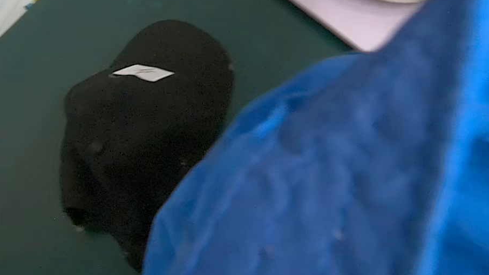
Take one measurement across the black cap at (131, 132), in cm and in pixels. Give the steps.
True size ≈ 25.4 cm
Edge pixels: (78, 225), (193, 26)
Apparent size = sqrt((193 - 78)^2 + (225 - 26)^2) = 230 px
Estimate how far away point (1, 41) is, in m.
0.511
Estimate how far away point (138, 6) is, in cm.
54.1
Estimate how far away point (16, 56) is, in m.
0.496
